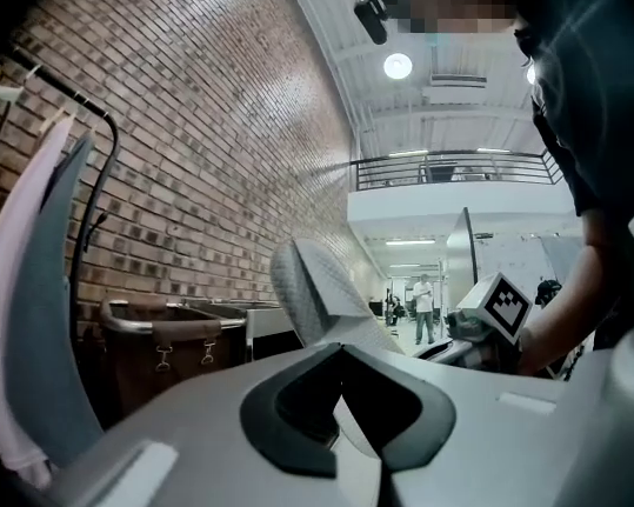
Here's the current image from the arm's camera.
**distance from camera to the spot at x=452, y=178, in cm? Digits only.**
283.4

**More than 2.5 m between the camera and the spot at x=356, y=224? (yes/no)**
yes

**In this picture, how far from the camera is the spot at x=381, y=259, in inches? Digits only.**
202.6

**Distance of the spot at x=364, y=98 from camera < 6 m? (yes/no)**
yes

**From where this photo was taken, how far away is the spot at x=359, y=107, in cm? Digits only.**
372.6

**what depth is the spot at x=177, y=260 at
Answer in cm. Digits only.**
68.4

